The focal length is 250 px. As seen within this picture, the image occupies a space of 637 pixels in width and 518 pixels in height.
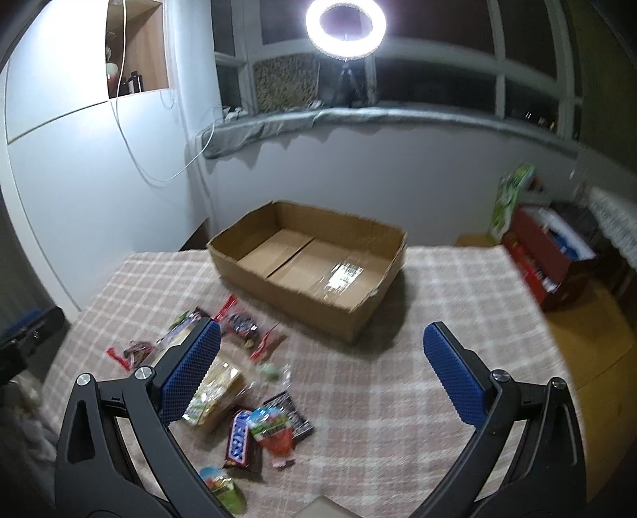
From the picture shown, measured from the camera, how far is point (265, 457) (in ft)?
0.528

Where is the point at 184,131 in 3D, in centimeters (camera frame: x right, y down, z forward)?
(-47.5, -42.2, 68.9)

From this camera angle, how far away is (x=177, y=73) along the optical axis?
0.563 meters

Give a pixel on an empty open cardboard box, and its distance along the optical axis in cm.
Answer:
[294, 297], 26.0 cm

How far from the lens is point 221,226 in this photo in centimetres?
91.7

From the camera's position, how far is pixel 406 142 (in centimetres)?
67.1

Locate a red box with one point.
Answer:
(546, 259)

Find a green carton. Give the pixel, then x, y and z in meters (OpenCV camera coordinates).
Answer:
[511,203], at (0.655, -0.166, 0.640)

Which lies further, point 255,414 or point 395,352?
point 395,352

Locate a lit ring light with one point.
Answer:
(345, 28)

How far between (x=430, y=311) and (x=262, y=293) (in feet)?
0.723

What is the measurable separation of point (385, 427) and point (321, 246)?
0.303 m

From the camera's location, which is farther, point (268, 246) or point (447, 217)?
point (447, 217)

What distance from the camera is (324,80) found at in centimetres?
110.9

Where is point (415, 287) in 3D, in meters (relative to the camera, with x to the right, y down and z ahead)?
(0.134, 0.049, 0.326)

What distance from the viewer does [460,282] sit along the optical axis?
32.0 cm

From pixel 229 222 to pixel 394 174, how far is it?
2.052 feet

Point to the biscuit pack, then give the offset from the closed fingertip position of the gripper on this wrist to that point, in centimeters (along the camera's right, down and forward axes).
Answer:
[217,392], offset (-9.7, 9.4, 5.8)

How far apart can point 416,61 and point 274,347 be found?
1.565 metres

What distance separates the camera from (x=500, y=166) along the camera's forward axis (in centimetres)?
65.3

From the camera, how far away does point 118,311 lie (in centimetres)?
32.2

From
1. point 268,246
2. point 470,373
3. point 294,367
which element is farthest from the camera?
point 268,246
